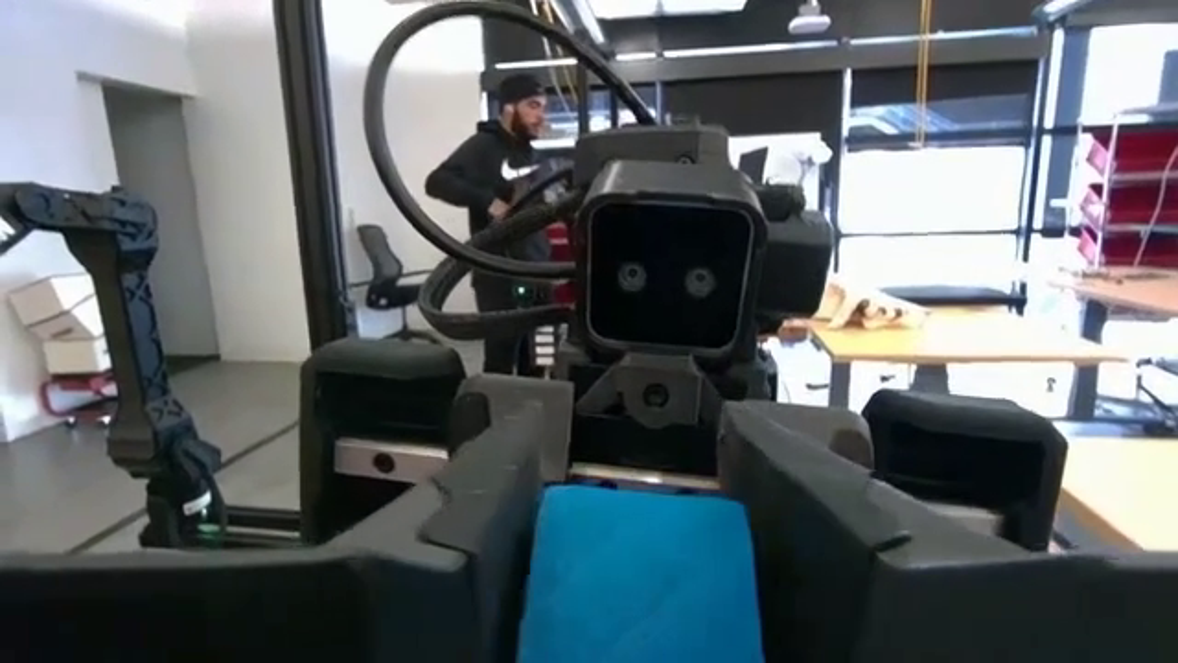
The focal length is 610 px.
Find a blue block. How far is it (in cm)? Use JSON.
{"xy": [639, 579], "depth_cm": 7.9}
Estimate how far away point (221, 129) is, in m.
4.208
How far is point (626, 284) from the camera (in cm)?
16.7
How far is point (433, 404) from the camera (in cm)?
16.9
